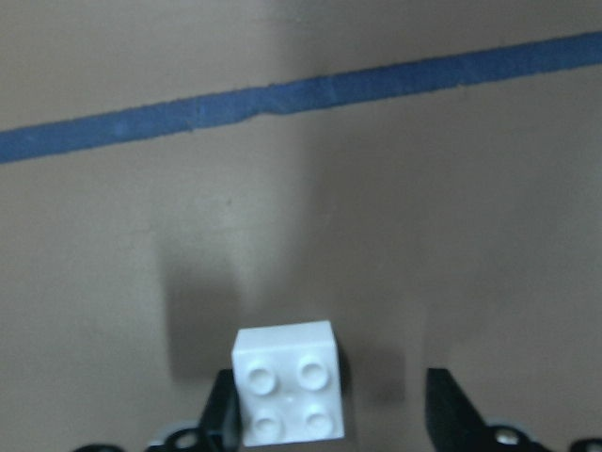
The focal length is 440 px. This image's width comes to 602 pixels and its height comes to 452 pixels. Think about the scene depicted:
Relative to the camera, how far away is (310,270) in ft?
0.521

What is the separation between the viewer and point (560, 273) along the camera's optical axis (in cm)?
16.1

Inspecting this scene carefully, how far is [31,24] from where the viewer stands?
0.476 ft

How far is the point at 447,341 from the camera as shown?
0.163 meters

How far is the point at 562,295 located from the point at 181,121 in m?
0.152

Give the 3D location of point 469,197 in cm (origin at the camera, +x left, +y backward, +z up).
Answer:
(-6.0, -15.6, 1.1)

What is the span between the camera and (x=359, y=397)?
0.545 feet

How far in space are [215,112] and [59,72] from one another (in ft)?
0.177

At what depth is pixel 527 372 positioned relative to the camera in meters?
0.166

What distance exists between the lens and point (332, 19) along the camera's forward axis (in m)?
0.147

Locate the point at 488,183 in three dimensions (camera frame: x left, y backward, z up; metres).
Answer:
(-0.066, -0.156, 0.016)

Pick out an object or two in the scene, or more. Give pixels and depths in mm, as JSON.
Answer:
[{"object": "white block", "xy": [287, 396], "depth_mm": 143}]

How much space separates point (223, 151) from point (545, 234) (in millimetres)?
120

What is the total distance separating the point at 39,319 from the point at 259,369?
0.085 metres

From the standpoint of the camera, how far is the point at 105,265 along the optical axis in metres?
0.156
